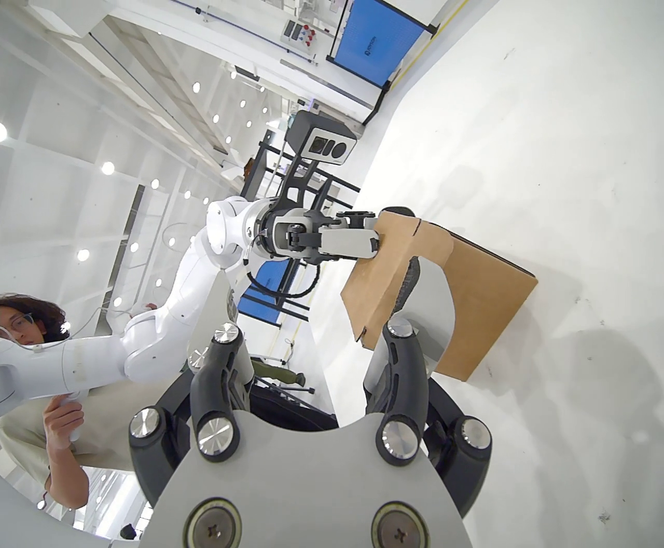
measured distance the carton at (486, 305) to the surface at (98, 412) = 88.2cm
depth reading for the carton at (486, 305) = 14.6cm
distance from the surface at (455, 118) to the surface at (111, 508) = 589.5cm
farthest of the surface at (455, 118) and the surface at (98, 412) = the surface at (98, 412)
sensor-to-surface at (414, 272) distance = 10.4cm
